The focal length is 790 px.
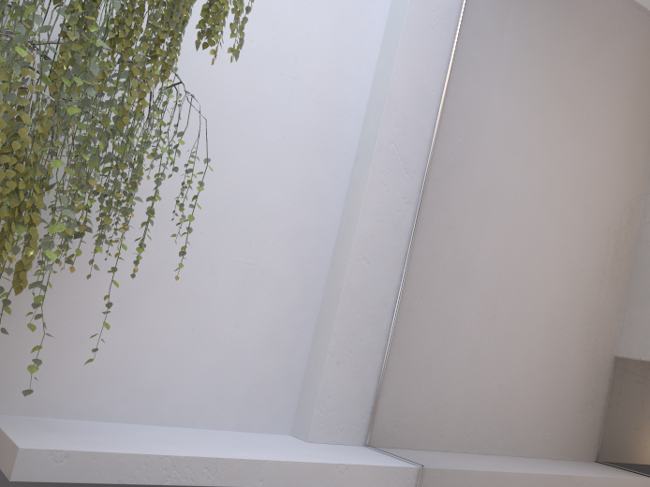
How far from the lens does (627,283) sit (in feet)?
8.45

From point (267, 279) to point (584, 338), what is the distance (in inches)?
64.6

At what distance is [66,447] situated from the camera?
2.91 metres

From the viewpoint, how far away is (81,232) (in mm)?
2957

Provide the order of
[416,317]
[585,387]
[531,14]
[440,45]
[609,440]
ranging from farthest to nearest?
[440,45] → [416,317] → [531,14] → [585,387] → [609,440]

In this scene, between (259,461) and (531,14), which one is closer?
(259,461)

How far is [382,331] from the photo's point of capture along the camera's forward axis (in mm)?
3900

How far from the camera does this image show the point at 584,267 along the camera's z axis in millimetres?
2794

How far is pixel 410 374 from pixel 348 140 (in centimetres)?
119

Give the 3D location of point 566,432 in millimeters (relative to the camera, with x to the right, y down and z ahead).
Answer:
(831, 670, 2672)

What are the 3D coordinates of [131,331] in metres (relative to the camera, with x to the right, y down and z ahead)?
(-0.74, 0.36, 3.63)

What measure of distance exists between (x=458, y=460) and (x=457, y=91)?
1.80 metres

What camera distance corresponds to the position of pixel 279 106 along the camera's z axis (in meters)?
3.89

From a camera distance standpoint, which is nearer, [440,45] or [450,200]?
[450,200]

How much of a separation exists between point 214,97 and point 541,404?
1979mm

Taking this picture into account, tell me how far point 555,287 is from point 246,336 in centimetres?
151

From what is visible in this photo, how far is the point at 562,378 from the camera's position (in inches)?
108

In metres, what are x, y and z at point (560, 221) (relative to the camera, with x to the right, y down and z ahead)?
(0.88, -0.09, 2.98)

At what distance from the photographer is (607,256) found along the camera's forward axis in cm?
270

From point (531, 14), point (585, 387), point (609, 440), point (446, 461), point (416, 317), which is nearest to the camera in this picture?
point (609, 440)

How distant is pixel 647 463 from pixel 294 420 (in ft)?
6.41

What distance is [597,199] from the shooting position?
2824 millimetres

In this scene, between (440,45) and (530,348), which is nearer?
(530,348)
